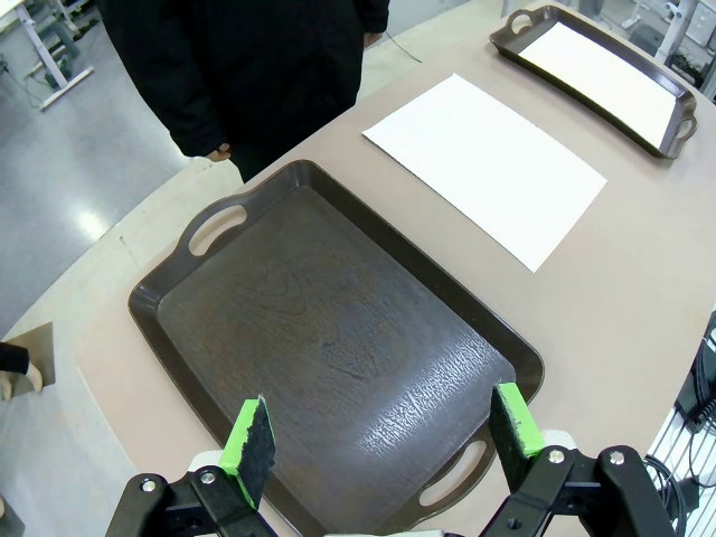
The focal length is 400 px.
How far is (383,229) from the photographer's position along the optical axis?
1.430 feet

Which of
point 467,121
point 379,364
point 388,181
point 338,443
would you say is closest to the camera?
point 338,443

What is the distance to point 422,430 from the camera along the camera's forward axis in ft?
1.177

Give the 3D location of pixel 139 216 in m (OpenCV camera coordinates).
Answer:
(-0.999, -0.322, 1.575)

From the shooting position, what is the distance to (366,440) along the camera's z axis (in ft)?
1.171

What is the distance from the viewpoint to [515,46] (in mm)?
596

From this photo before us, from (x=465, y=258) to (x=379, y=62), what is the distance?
1788 mm

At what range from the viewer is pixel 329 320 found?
0.405 m

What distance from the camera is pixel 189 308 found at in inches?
16.36

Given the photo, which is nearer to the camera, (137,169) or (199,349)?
(199,349)

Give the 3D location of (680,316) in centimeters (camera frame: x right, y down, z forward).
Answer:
(39.9, 3.4, 40.2)

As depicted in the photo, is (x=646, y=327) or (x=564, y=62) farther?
(x=564, y=62)

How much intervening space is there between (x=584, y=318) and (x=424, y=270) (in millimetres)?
191

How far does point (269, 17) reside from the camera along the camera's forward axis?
1.593 feet

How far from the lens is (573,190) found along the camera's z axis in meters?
0.476

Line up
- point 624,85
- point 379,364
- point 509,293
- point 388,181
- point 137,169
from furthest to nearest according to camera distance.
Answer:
point 137,169 > point 624,85 > point 388,181 > point 509,293 > point 379,364

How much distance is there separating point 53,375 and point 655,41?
3081mm

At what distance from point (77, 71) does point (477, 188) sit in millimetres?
3209

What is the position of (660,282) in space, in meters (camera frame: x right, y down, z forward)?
(0.377, -0.009, 0.421)

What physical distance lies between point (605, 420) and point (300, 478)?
31.6 centimetres

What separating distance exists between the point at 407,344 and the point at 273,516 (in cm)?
21.2

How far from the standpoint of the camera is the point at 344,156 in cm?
50.0

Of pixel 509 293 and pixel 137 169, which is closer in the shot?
pixel 509 293
